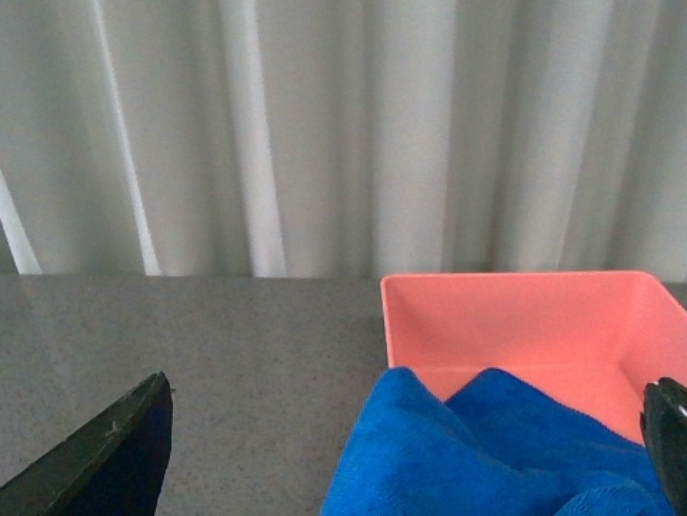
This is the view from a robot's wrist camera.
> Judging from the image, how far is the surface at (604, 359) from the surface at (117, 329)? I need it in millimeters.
510
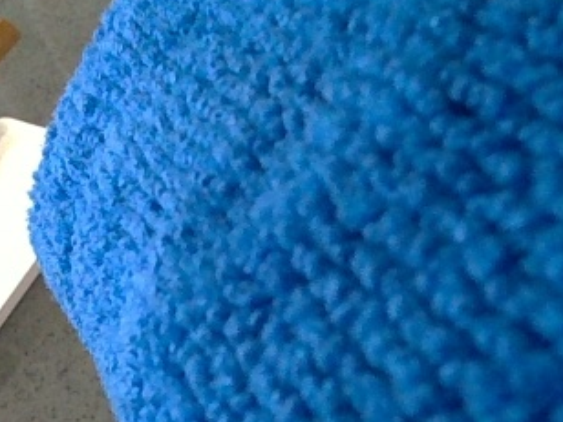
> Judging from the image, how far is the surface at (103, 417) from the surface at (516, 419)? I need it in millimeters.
340
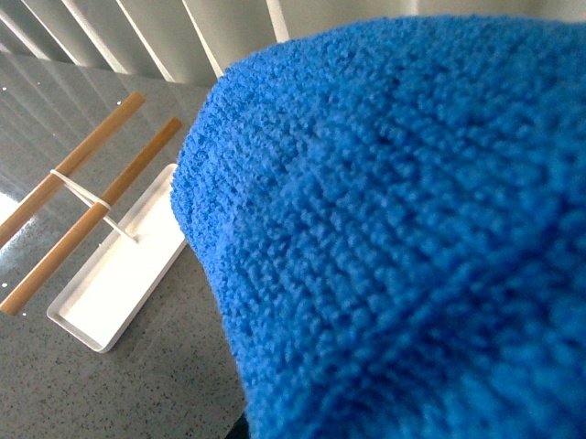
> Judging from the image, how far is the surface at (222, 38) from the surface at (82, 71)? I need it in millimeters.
411
